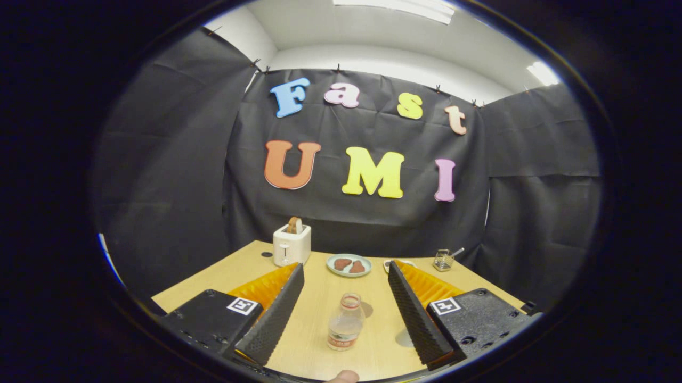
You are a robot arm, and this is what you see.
* **light wooden worktop position in the image:** (320, 298)
